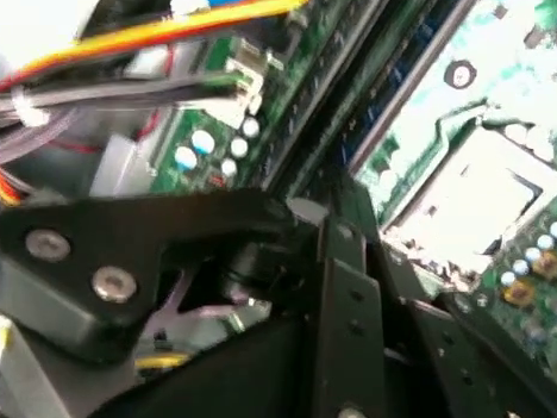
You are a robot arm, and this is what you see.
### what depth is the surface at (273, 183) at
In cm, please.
17.4cm

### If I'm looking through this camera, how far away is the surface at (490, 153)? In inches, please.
6.9in

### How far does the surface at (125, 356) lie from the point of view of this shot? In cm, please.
7.4cm

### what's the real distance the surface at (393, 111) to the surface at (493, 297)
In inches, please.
4.1in

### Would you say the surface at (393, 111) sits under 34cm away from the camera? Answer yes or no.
yes

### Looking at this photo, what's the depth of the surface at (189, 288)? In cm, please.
10.4cm

